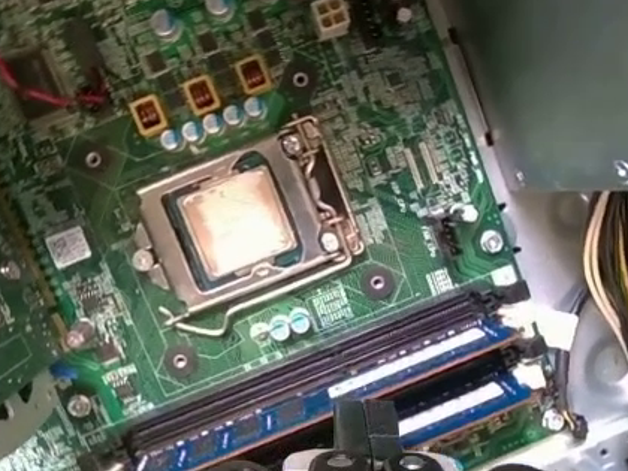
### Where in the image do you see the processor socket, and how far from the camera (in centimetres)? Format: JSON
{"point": [234, 219], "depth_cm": 20}

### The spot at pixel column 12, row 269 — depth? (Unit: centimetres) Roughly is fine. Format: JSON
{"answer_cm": 18}

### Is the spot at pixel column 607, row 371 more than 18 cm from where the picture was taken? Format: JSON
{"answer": true}

